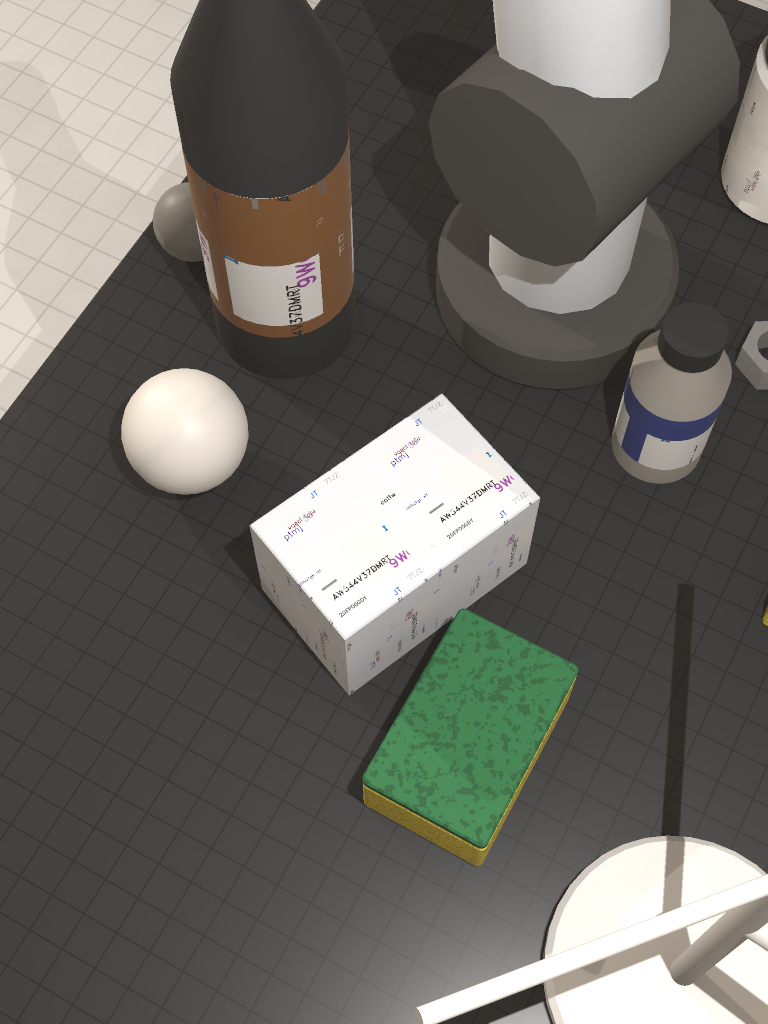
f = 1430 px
distance camera the spot at x=327, y=200 -> about 65.3 centimeters
Could you estimate how far the box at pixel x=395, y=541 is from the camera? -> about 64.2 centimeters
The spot at x=373, y=405 or the sponge at pixel x=468, y=736, which one's closer? -> the sponge at pixel x=468, y=736
Measure how far the spot at x=559, y=708 and the ball at pixel x=184, y=431 are from each other. -> about 21.9 centimeters
what is distance between the bottle at pixel x=673, y=395 and the sponge at pixel x=468, y=736 -> about 18.5 centimeters
Determine whether the spot at x=345, y=7 or the ball at pixel x=184, y=431 is closer to the camera. -> the ball at pixel x=184, y=431
